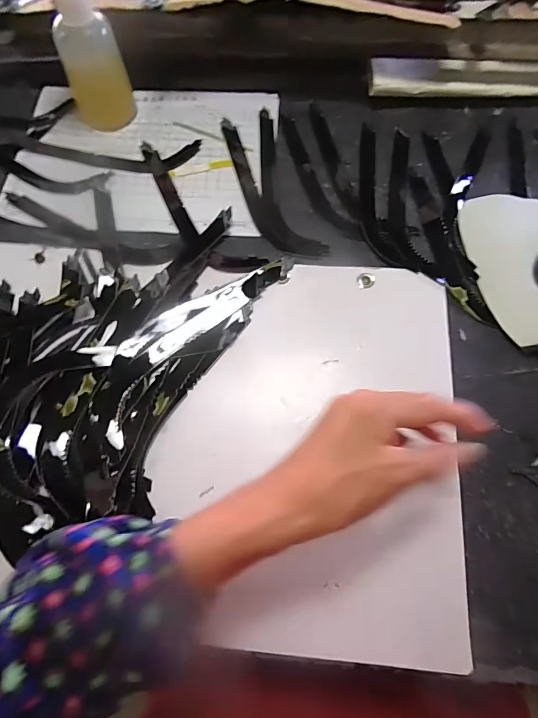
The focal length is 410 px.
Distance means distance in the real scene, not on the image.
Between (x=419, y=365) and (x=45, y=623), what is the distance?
313 millimetres

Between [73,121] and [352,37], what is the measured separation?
0.335 m

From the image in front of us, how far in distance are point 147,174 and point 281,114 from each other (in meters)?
0.174

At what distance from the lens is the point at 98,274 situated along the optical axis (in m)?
0.390

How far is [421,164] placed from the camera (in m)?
0.448

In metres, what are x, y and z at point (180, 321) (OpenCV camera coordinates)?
(-0.081, -0.034, 0.376)

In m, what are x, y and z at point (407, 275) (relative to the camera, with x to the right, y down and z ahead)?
(0.131, -0.079, 0.386)

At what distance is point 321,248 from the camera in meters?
0.401

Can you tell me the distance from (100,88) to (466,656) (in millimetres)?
612

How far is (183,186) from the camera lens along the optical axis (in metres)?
0.440

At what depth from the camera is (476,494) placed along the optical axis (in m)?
0.315

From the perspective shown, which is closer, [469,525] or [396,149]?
[469,525]

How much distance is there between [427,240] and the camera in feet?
1.327

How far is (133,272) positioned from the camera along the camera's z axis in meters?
0.393

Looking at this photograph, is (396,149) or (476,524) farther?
(396,149)

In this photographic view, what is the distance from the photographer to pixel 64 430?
0.325 meters

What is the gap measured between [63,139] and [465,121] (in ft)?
1.531

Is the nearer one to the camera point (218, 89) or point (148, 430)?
point (148, 430)

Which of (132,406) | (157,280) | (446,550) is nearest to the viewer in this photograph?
(446,550)

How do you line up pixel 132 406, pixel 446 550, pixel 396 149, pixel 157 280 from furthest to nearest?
pixel 396 149, pixel 157 280, pixel 132 406, pixel 446 550

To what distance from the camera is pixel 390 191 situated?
1.423 ft

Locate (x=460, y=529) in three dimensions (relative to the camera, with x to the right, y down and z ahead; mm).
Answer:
(144, 128, 307)

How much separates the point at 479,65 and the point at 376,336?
0.381m
